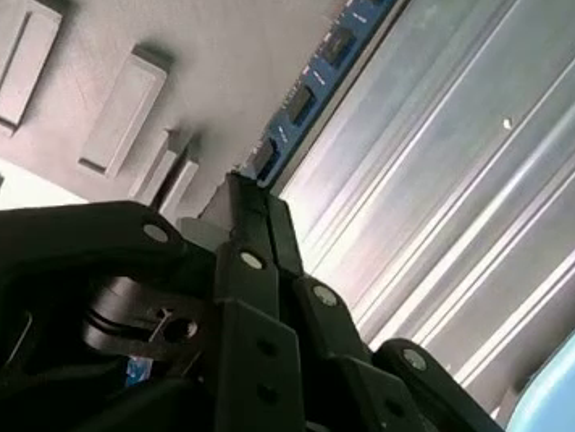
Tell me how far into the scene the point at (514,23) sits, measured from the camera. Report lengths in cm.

29.7 centimetres

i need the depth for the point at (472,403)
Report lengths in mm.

123 millimetres

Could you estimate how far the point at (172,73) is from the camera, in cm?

27.9 centimetres

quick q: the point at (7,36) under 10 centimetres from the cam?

no

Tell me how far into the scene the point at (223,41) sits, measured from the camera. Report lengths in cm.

27.6 centimetres

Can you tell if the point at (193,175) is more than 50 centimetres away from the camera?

no

